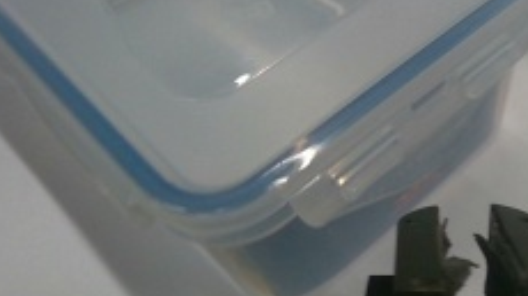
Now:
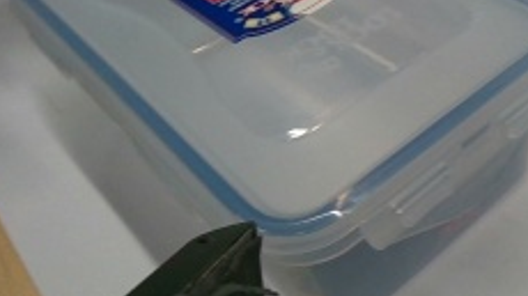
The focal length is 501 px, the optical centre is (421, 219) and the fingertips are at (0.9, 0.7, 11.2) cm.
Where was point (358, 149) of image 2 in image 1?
[292, 111]
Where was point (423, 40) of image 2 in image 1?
out of view
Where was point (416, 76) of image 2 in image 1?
[366, 22]
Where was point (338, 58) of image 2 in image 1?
[271, 2]
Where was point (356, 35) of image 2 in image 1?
out of view
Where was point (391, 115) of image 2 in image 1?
[333, 70]
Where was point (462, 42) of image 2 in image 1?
out of view
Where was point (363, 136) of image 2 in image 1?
[299, 95]
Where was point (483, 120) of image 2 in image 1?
[437, 76]
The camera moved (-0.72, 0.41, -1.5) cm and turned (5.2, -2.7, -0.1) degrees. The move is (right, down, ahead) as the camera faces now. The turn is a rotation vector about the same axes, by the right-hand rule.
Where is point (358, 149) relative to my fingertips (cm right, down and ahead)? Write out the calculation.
Same point in image 1: (292, 111)
Lens distortion: small
With the camera's turn undone = (292, 111) rotated by (-5.2, 2.7, 0.1) degrees = (319, 159)
Parallax in x = 319 - 358 = -39 px
Pixels from centre = 319 - 421 = -102 px
Depth = (focal length * move right - pixels from centre * move ahead) / parallax = (501 * (-0.72) - (-102) * (-1.5)) / (-39) = (-360.72 - 153) / (-39) = -513.72 / (-39) = 13.2 cm
Right of the camera = (x - centre x) * depth / focal length = (358 - 421) * 13.2 / 501 = -1.7 cm
Down from the camera = (y - centre y) * depth / focal length = (149 - 219) * 13.2 / 501 = -1.8 cm
Offset = (right, down, depth) - fingertips = (-1.7, -1.8, 13.2) - (0.9, 0.7, 11.2) = (-2.6, -2.5, 2.0) cm
Between the fingers? no
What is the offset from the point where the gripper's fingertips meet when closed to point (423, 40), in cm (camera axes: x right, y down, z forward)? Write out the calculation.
Same point in image 1: out of view, so can't triangulate
Depth ~ 15.4 cm
Right of the camera = (x - centre x) * depth / focal length = (423 - 421) * 15.4 / 501 = 0.1 cm
Down from the camera = (y - centre y) * depth / focal length = (40 - 219) * 15.4 / 501 = -5.5 cm
Offset = (right, down, depth) - fingertips = (0.1, -5.5, 15.4) - (0.9, 0.7, 11.2) = (-0.8, -6.2, 4.2) cm
Between the fingers? no
